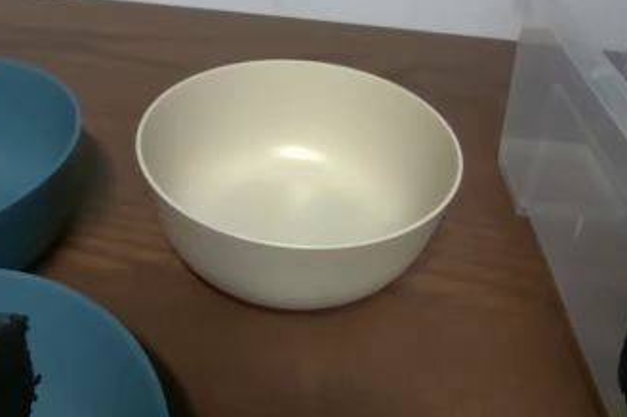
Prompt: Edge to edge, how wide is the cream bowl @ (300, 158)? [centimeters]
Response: 16 centimeters

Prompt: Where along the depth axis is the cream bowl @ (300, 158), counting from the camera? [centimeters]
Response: 40 centimeters

